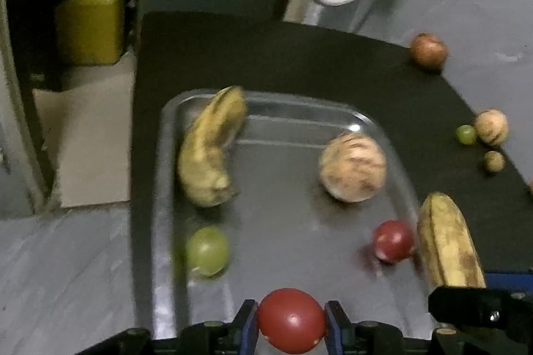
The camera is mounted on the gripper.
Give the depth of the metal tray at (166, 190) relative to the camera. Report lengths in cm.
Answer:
~22.1 cm
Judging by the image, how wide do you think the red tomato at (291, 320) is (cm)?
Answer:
~2.7 cm
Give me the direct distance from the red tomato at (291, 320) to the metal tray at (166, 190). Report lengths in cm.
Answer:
~13.0 cm
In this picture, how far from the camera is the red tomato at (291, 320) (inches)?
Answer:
~5.5 in
